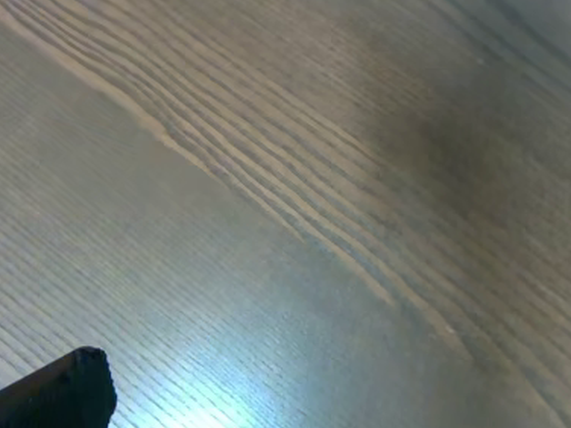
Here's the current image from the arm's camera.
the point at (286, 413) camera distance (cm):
32.0
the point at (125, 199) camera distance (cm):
34.3
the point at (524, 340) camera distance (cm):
31.6
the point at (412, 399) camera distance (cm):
31.6
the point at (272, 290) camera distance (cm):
33.0
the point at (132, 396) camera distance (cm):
32.7
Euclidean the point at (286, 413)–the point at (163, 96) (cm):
22.9
